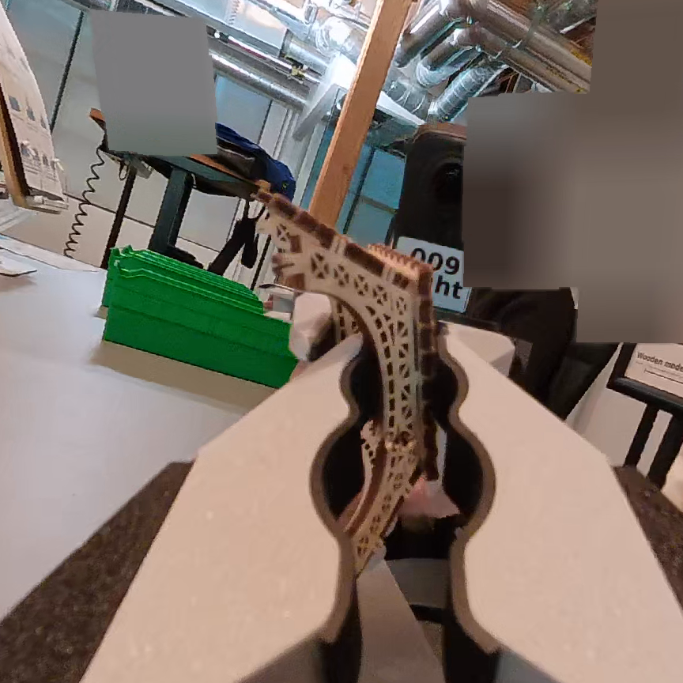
[request] depth from camera for the green bin @ column 186, row 316
Measure in millimeters.
[reply] about 928 mm
[request] Are the camera and the spot at column 322, row 319 separated by more than 290 mm?
[reply] no
[request] Less than 200 mm from the camera: is that where the spot at column 96, row 605 is?
[reply] yes
[request] Give me the difference in range between the spot at column 427, row 14 and the spot at column 249, row 523, the first being farther. Measure in millimeters.
[reply] about 3783 mm
[request] Which one is less deep in the scene, the spot at column 566, row 538 or the spot at column 338, row 266?
[reply] the spot at column 566, row 538
